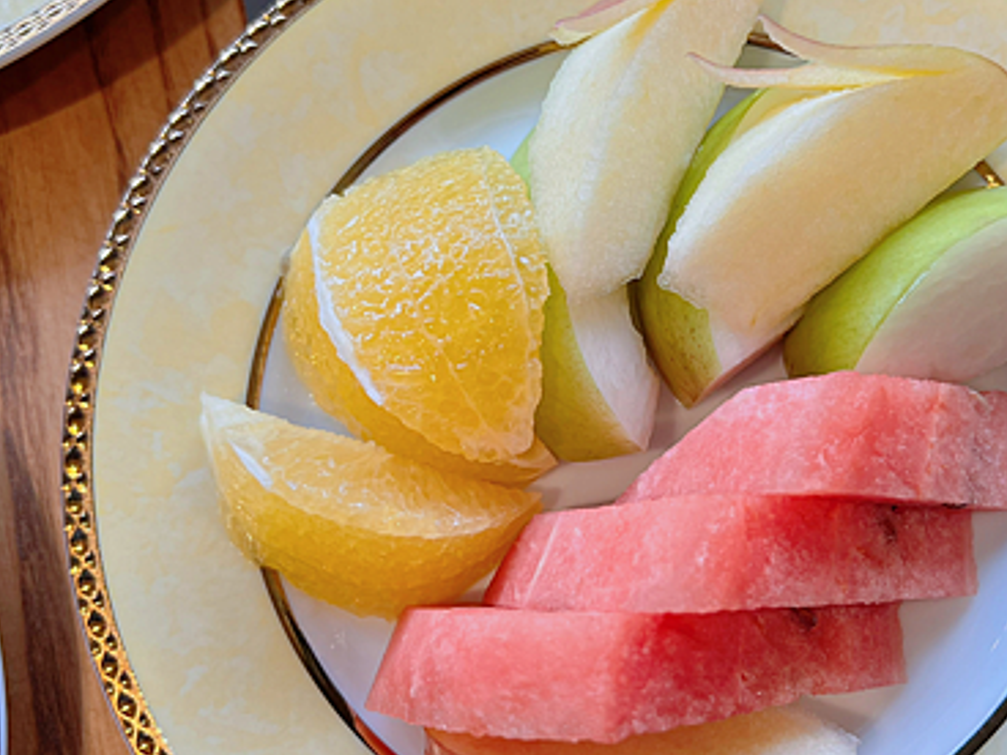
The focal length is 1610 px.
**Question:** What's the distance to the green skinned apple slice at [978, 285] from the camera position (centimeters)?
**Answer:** 29.6

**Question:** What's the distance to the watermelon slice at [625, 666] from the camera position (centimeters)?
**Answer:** 27.6

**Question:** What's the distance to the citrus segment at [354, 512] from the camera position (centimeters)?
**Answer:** 30.1

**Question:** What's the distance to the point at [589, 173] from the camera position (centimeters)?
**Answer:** 30.2

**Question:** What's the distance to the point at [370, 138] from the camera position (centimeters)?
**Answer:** 33.4

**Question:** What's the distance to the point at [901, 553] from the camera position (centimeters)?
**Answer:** 30.3

